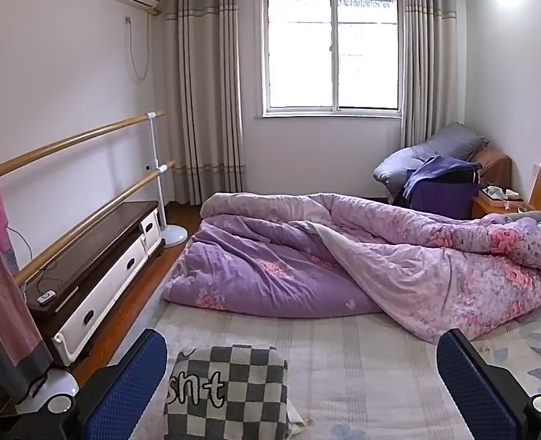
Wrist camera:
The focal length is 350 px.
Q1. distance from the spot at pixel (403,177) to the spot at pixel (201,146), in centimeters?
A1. approximately 200.6 centimeters

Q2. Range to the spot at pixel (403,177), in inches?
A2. approximately 103.2 inches

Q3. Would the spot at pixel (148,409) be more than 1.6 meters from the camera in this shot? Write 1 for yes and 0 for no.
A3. 0

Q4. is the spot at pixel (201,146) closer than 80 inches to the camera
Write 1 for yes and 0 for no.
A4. 0

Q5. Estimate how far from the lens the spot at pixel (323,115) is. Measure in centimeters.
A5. approximately 329.9 centimeters

